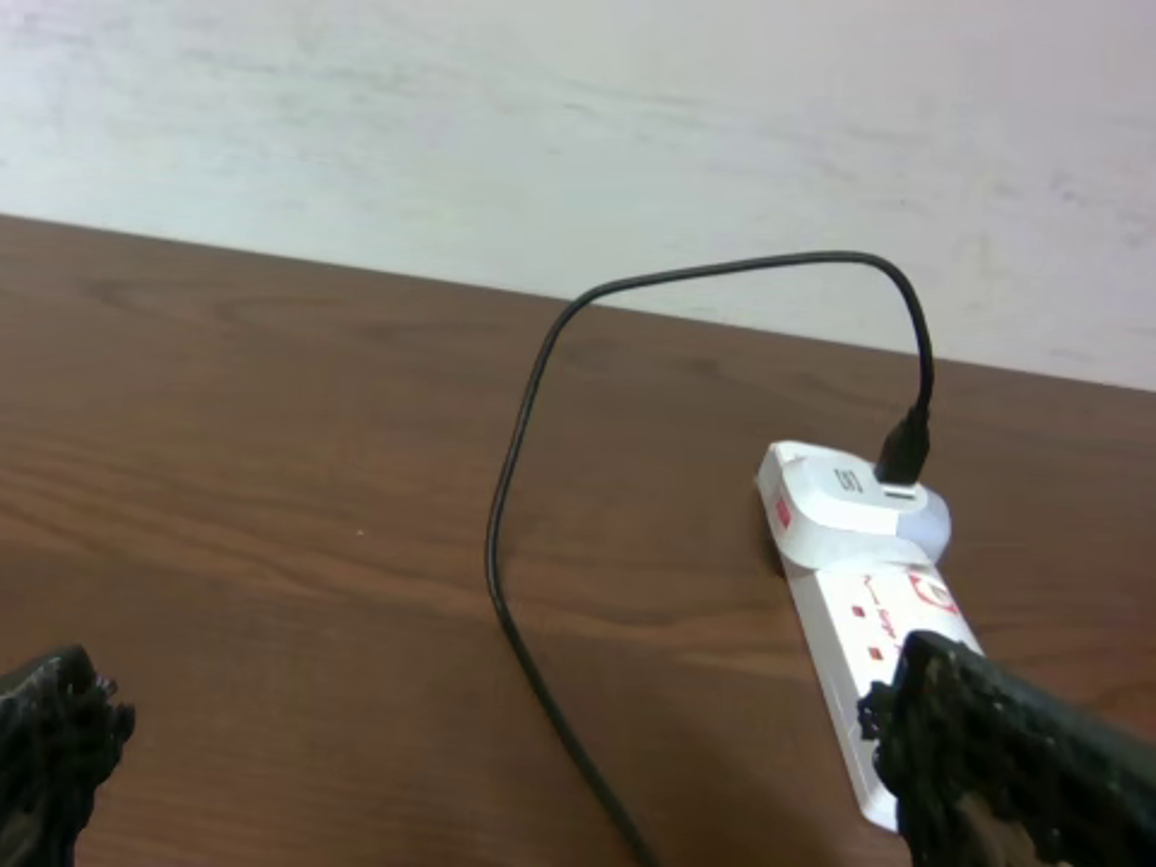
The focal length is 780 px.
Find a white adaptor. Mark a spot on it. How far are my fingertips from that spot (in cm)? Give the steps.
Where the fingertips would meet: at (477, 716), depth ≈ 9.5 cm
White adaptor: at (858, 528), depth ≈ 33.5 cm
Forward = object depth − fingertip depth = 33.5 − 9.5 = 24.0 cm
Right of the fingertips ≈ 16.3 cm
Down from the fingertips ≈ 0.8 cm
Total distance = √(forward² + right² + down²) = √(24.0² + 16.3² + 0.8²) = 29.0 cm
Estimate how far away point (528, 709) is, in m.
0.29
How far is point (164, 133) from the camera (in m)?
0.59
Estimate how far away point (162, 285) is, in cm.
56.9
